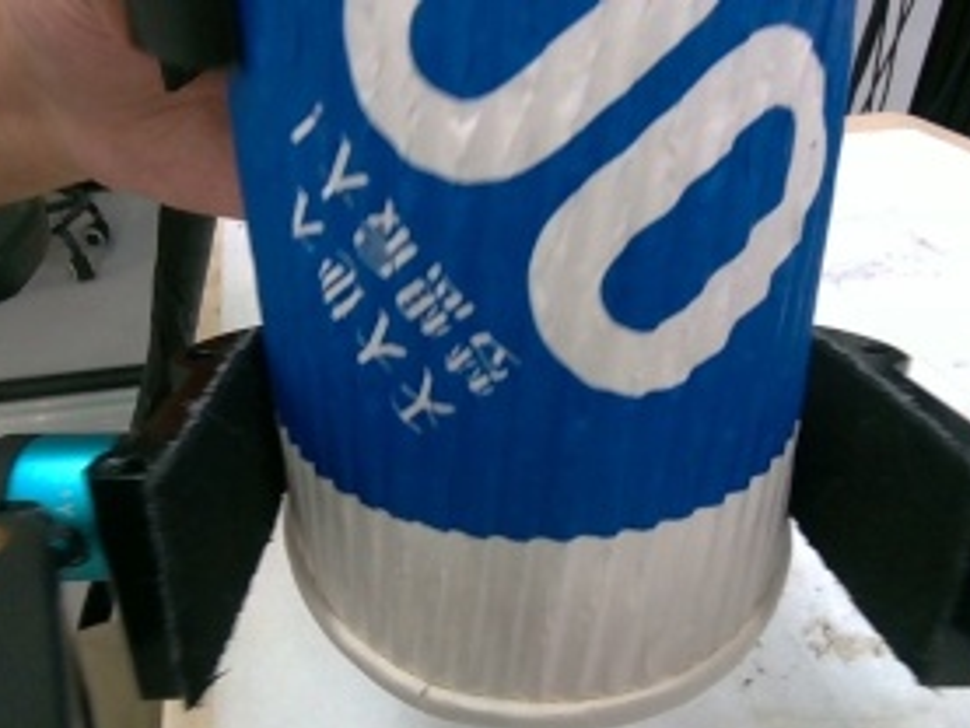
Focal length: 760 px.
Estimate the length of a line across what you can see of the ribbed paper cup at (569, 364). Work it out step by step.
True span ≈ 6.0 cm
Opposite edges: (271, 364), (803, 364)
Span in pixels = 803 - 271 = 532 px
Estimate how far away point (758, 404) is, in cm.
8.1
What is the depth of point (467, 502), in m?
0.081
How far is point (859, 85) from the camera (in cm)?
114.4
